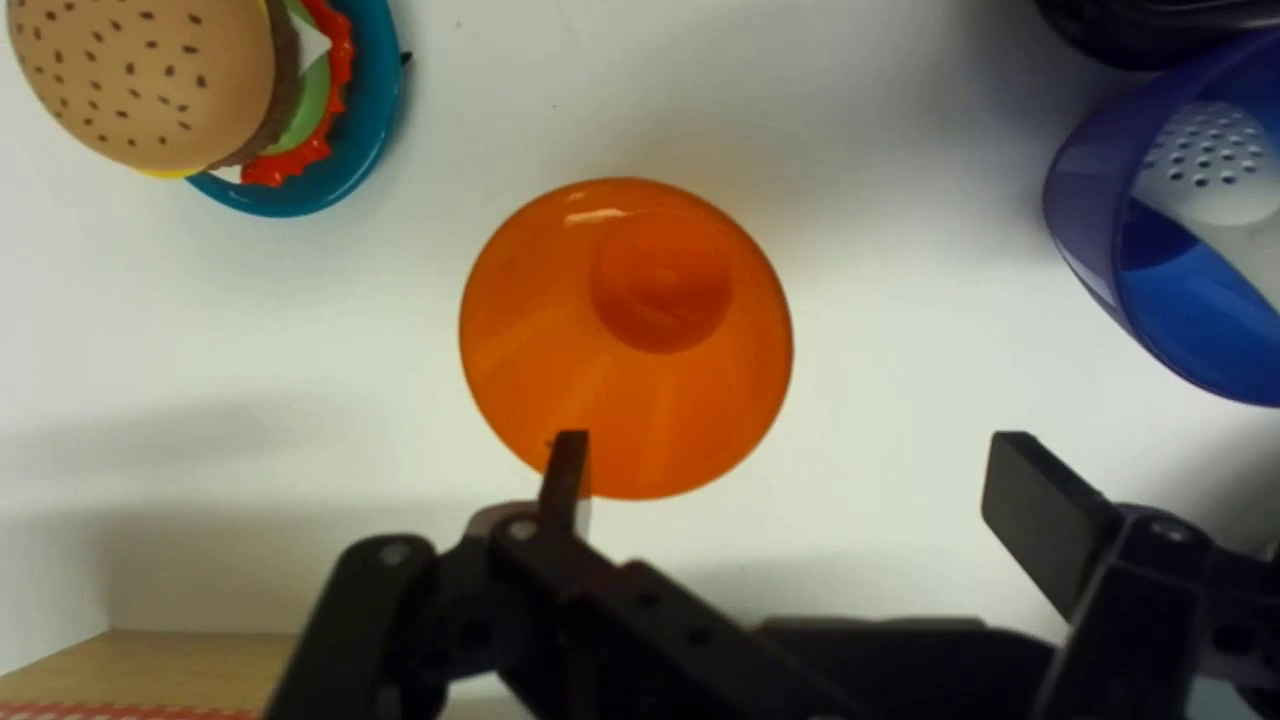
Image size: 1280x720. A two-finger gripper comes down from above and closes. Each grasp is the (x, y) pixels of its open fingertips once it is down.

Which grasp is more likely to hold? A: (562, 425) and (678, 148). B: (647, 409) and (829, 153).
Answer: A

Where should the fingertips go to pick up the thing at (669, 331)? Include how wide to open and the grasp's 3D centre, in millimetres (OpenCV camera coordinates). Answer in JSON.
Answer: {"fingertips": [[597, 418], [747, 184]], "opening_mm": 87, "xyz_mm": [7, -16, 224]}

